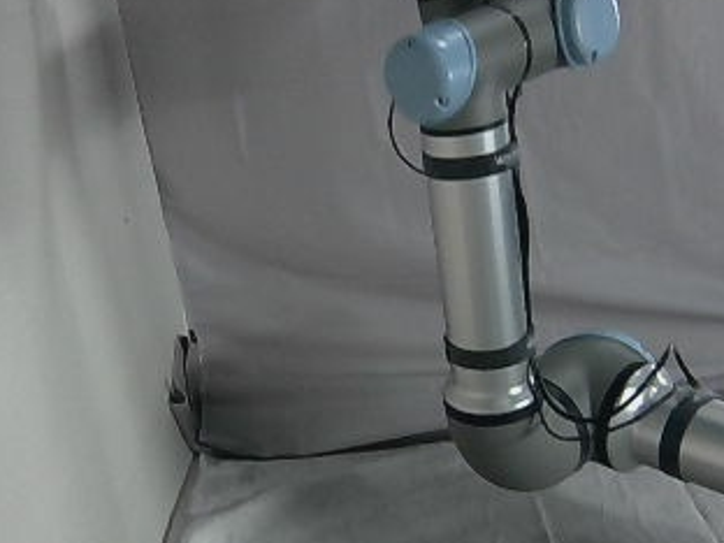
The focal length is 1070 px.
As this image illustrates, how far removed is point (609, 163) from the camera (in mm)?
1427

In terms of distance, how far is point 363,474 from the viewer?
4.626ft

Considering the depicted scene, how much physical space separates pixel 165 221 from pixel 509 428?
652 millimetres

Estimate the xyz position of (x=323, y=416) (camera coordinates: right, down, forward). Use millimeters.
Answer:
(-54, 206, 1512)

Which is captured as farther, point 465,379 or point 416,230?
point 416,230

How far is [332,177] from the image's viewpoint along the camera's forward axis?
4.714 feet

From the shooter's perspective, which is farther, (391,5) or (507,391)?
(391,5)

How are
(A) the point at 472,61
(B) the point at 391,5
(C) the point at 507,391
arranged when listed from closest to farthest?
1. (A) the point at 472,61
2. (C) the point at 507,391
3. (B) the point at 391,5

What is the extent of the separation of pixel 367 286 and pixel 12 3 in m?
0.649

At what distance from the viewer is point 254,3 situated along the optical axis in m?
1.374

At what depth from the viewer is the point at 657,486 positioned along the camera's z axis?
51.92 inches

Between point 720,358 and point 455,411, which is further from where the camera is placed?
point 720,358

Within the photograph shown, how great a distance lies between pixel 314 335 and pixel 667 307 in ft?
1.602

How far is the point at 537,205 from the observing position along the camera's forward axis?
1.447 m

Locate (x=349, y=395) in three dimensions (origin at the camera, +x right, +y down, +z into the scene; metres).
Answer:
(-0.018, 0.176, 1.513)

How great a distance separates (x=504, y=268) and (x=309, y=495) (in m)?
0.531

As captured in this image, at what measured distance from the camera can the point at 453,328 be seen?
39.47 inches

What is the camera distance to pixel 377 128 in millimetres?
1417

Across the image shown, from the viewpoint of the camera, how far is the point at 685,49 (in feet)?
4.535

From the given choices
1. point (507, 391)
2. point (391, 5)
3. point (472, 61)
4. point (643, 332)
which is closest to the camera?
point (472, 61)

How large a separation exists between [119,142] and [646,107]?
0.671 metres

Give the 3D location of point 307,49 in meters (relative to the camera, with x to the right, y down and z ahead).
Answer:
(-0.071, -0.284, 1.388)

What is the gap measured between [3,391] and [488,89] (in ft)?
1.528
